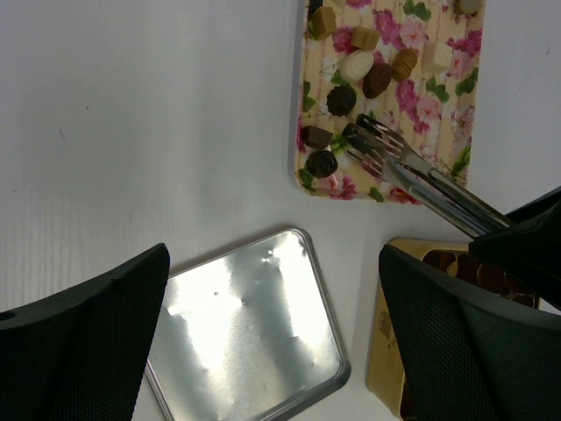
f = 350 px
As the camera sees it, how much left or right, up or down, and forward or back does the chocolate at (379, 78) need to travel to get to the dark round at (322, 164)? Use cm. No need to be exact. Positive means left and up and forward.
(6, -9, -2)

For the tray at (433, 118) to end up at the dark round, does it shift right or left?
left

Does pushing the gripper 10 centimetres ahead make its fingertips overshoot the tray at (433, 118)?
No.

